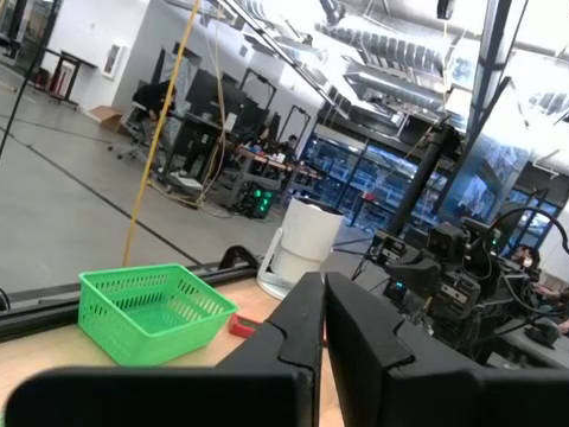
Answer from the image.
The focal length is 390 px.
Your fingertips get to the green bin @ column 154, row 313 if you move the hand 17 centimeters left, 22 centimeters down and 31 centimeters forward.
